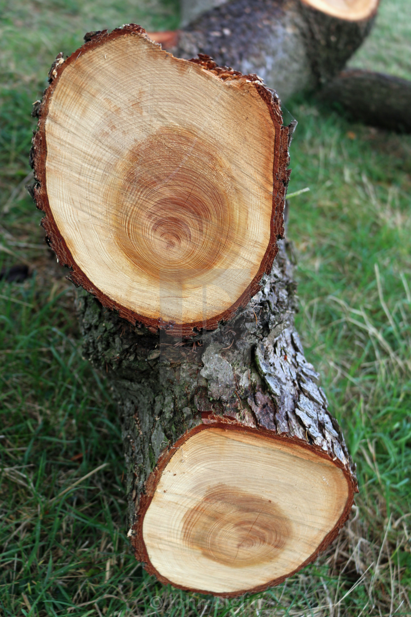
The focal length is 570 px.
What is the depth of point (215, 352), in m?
0.642
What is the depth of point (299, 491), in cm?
64.4
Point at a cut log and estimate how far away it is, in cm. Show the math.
Location: (230, 379)
Endpoints: (122, 29), (264, 587)
Size in the image = sqrt((264 - 122)^2 + (587 - 29)^2) = 576 px
Physical size ≈ 62.0 cm
Depth = focal length * physical size / size in the image = 570 * 62.0 / 576 = 61.4 cm
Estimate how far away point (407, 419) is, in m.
0.940
